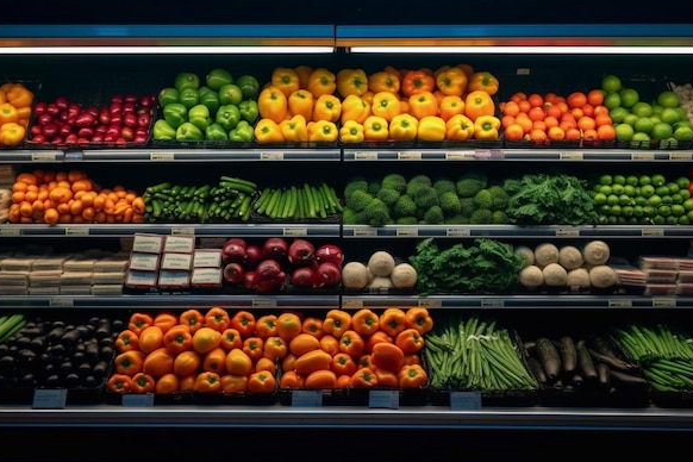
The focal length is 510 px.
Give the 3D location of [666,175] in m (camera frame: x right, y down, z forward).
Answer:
(2.44, -0.42, 3.95)

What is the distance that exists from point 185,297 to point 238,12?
200 cm

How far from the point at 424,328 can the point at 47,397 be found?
94.8 inches

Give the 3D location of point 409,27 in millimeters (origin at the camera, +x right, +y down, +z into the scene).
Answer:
(376, -1224, 3104)

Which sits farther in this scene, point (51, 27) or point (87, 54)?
point (87, 54)

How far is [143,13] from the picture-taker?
3.52 meters

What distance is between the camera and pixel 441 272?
3.47 metres

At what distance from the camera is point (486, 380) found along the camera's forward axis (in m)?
3.21

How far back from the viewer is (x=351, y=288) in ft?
11.5

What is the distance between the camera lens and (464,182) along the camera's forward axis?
370 centimetres

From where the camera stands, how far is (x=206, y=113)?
11.9ft

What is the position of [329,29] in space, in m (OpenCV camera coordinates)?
(-0.11, -1.23, 3.14)

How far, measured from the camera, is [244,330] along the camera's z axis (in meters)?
3.38

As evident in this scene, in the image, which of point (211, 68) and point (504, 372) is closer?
point (504, 372)

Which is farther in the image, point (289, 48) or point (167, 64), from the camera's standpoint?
point (167, 64)

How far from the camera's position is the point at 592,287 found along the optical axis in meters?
3.54

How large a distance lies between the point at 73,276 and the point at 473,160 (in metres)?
2.85

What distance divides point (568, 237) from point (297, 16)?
2.44m

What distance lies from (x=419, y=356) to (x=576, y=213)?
56.1 inches

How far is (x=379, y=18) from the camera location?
3.63 metres

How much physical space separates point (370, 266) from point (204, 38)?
5.90ft
